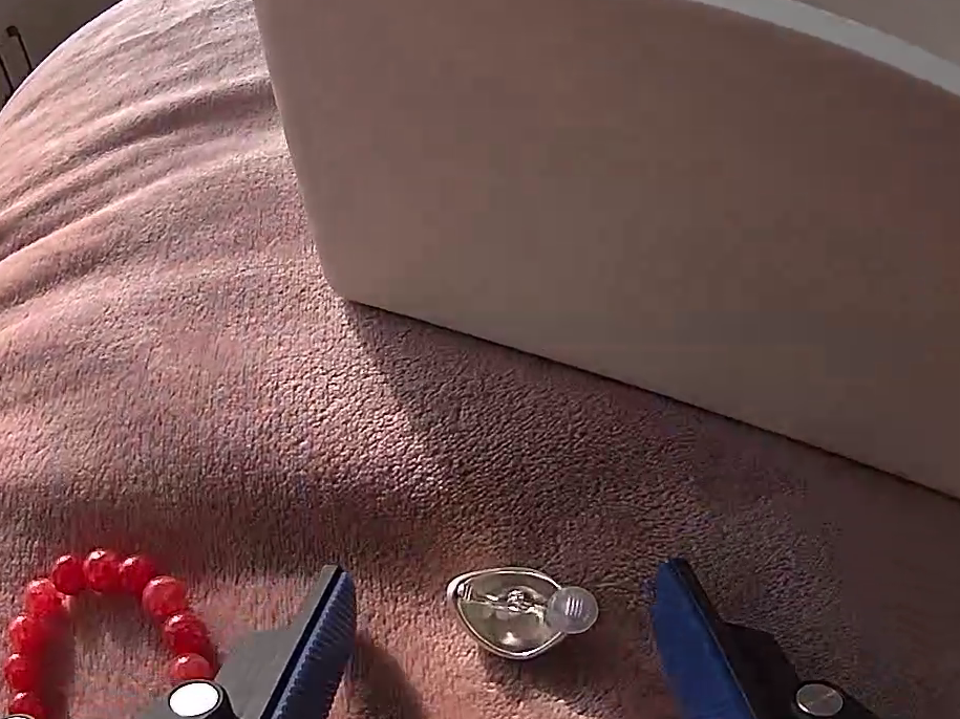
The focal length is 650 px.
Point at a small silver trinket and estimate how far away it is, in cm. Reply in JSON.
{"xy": [514, 614], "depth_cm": 12.4}
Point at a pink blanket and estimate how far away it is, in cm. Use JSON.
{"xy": [153, 342], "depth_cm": 15.9}
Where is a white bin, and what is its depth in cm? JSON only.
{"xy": [698, 195], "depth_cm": 9.9}
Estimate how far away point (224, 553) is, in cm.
13.2
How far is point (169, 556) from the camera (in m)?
0.13
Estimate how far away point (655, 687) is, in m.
0.12
